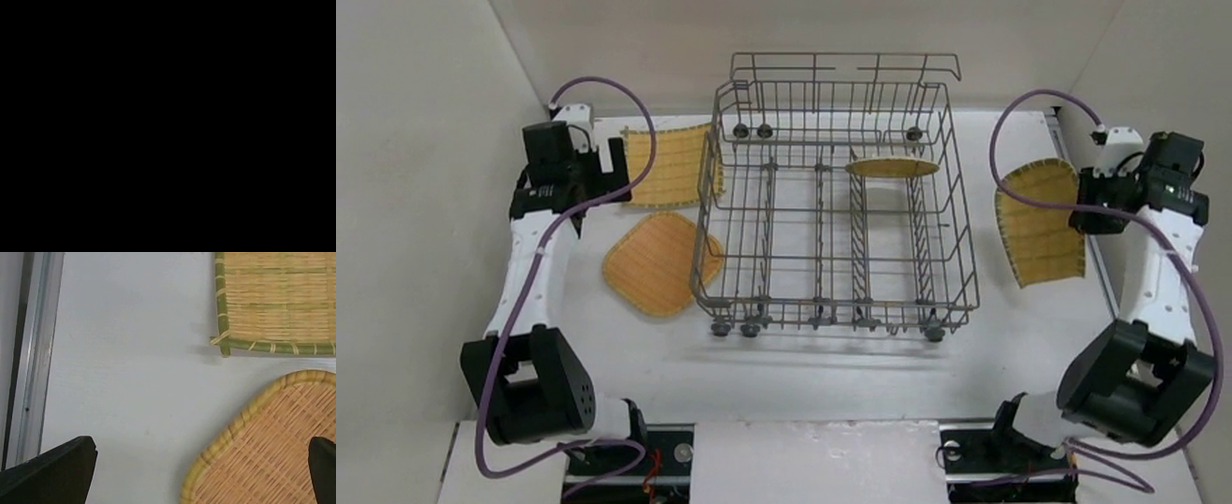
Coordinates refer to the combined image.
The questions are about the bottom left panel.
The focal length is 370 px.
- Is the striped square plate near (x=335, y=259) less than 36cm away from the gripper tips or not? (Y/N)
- Y.
